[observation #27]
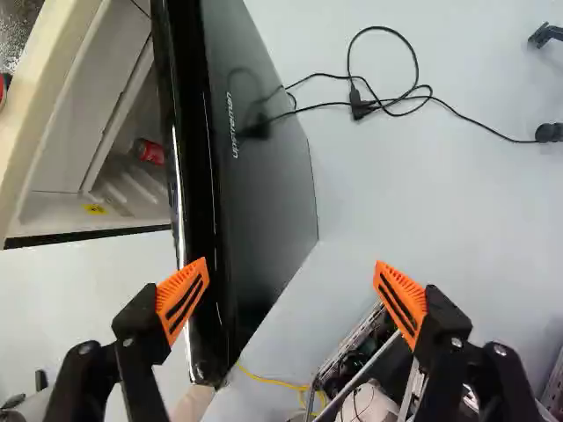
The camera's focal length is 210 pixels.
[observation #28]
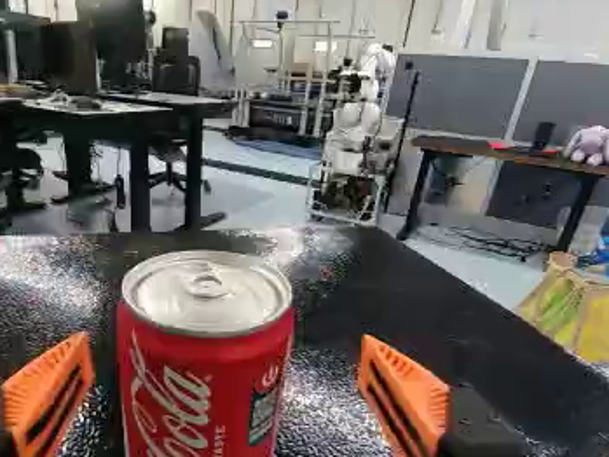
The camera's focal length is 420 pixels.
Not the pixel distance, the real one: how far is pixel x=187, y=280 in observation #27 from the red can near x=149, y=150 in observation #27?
around 55.5 centimetres
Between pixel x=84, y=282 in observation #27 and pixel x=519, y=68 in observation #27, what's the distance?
around 243.2 centimetres
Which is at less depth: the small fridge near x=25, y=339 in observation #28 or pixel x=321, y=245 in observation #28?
the small fridge near x=25, y=339 in observation #28
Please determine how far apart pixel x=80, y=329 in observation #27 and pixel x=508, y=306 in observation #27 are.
around 230.2 centimetres
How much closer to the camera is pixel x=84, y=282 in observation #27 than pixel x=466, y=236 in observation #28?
203.2 centimetres
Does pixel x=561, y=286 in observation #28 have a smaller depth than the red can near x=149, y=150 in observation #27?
no
